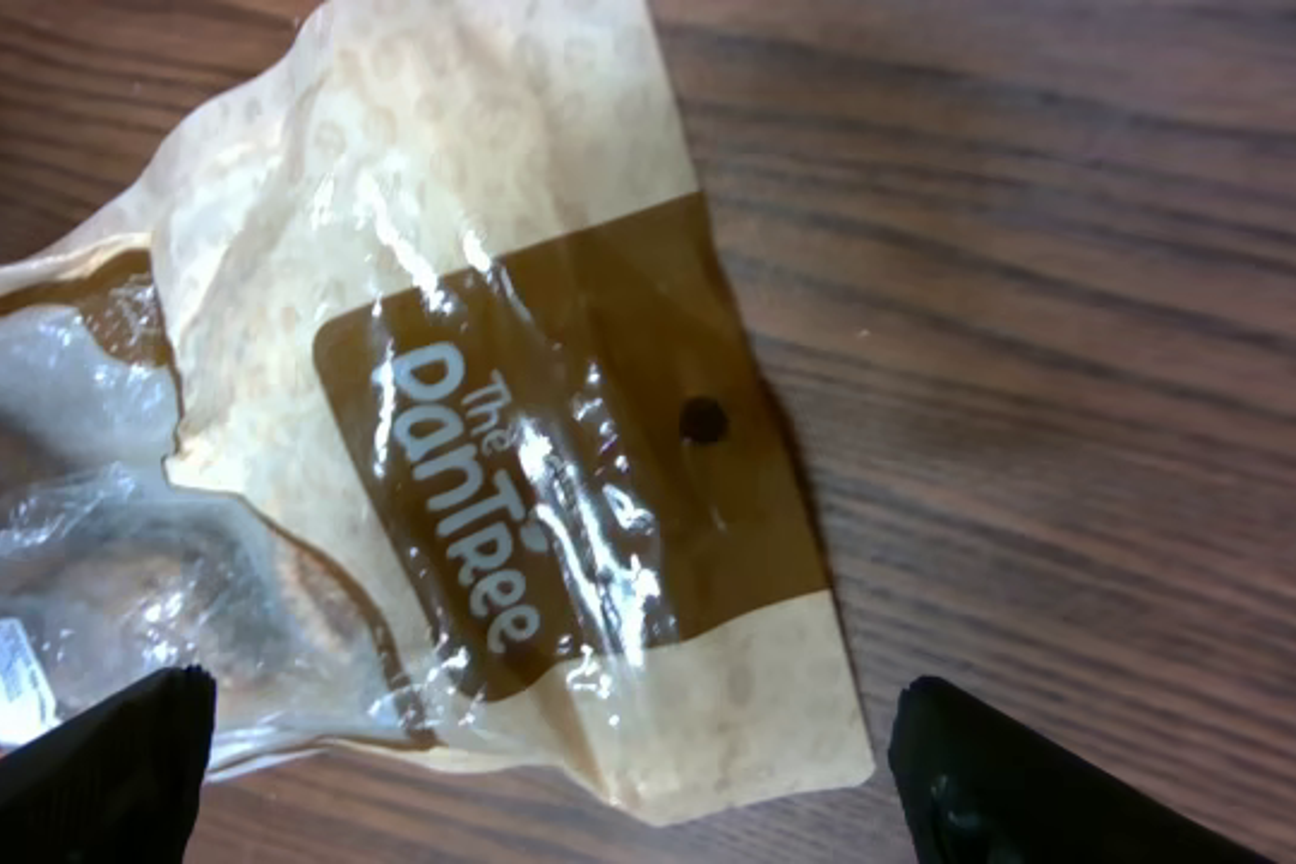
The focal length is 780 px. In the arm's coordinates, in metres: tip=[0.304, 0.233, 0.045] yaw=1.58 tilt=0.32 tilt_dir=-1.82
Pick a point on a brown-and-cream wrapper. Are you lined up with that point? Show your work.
Brown-and-cream wrapper: pixel (385, 313)
Spot straight below the gripper: (627, 563)
Offset right in the image: about -0.042 m
Offset up in the image: about 0.040 m
Image right, in the arm's axes = (cos(yaw), sin(yaw)) = (cos(1.58), sin(1.58)) = (-0.009, 1.000)
Image up, in the arm's axes = (-sin(yaw), cos(yaw)) = (-1.000, -0.009)
Move = offset right * image right + offset up * image up = -0.042 * (-0.009, 1.000) + 0.040 * (-1.000, -0.009) = (-0.040, -0.042) m
Target = tip + move = (0.304, 0.233) + (-0.040, -0.042) = (0.264, 0.191) m
Distance to move = sqrt((-0.040)^2 + (-0.042)^2) = 0.058 m
Lined up (within 0.02 m)? 0.058 >= 0.02, so no
